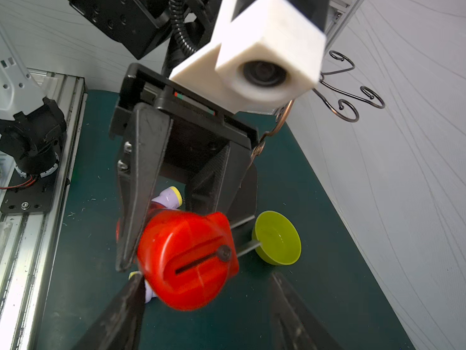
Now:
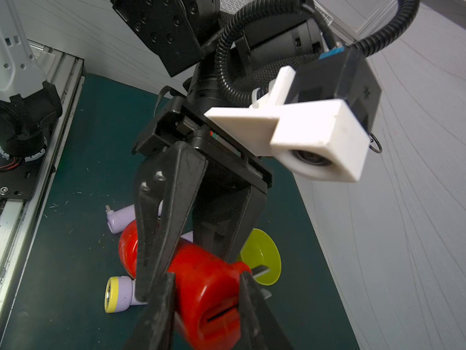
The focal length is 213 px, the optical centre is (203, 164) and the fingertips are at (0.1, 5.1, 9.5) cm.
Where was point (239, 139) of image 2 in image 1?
[207, 95]
